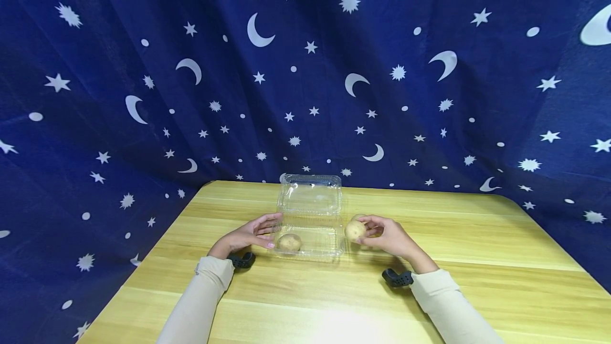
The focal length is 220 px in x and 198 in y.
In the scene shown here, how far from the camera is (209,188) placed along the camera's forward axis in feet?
2.49

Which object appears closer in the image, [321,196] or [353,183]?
[321,196]

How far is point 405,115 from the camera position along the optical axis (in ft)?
1.74

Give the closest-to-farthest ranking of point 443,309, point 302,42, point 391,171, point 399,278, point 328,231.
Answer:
1. point 443,309
2. point 399,278
3. point 302,42
4. point 328,231
5. point 391,171

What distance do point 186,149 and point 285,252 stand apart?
43.2 centimetres

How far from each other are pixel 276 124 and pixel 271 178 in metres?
0.24

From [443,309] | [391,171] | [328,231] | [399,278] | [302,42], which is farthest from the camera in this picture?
[391,171]

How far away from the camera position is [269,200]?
71.0 centimetres

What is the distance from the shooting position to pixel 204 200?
706 millimetres

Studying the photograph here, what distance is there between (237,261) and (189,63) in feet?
1.75

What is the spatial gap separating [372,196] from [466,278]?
314 millimetres

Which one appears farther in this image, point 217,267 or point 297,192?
point 297,192

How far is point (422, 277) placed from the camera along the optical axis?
387mm

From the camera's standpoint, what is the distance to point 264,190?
2.485ft

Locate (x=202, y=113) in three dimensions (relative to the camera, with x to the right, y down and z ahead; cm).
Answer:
(-28.3, -18.8, 63.2)

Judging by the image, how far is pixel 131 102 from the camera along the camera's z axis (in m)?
0.45

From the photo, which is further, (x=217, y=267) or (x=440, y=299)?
(x=217, y=267)

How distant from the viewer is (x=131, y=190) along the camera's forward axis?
0.47m

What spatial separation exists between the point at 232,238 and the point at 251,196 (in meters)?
0.24

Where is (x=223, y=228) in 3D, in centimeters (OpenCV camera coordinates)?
(-21.7, 17.7, 62.1)

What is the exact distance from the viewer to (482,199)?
2.205 ft

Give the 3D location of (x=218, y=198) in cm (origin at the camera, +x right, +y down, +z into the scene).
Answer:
(-27.0, 9.5, 71.9)

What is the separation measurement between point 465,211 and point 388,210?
0.21 meters
